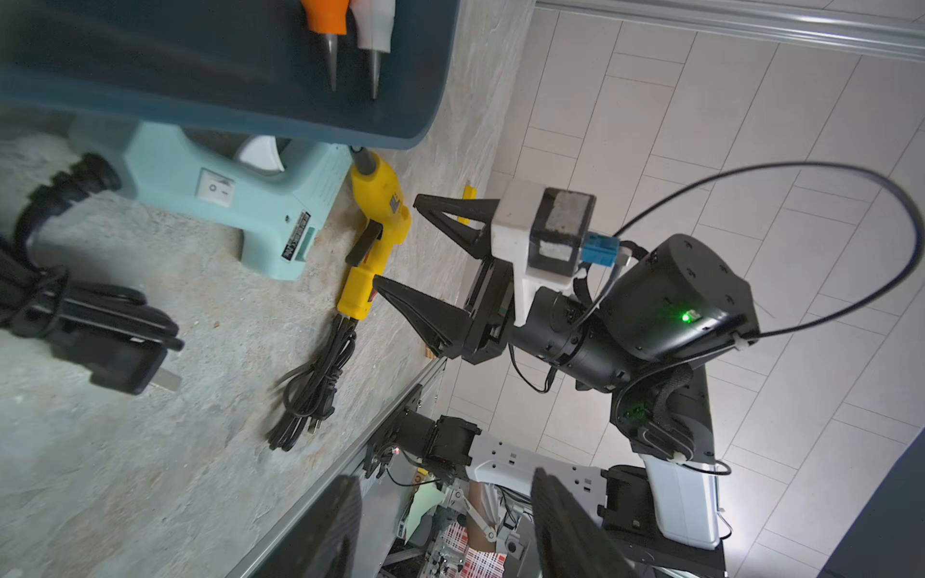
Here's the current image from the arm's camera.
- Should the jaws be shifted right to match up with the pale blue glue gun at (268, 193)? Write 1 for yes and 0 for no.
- 0
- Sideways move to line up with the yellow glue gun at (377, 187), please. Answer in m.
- Roughly 0.053 m left for the yellow glue gun at (377, 187).
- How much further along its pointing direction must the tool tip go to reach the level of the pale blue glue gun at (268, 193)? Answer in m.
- About 0.097 m along the axis.
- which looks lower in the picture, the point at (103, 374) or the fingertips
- The fingertips are lower in the picture.
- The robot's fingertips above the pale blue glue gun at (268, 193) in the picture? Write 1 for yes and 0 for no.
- 0.
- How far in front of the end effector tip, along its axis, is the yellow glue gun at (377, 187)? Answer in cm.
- About 18.6 cm, forward only.
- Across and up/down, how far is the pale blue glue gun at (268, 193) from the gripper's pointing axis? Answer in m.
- To center the pale blue glue gun at (268, 193) on the tool axis, the gripper moves 0.086 m left and 0.062 m up.
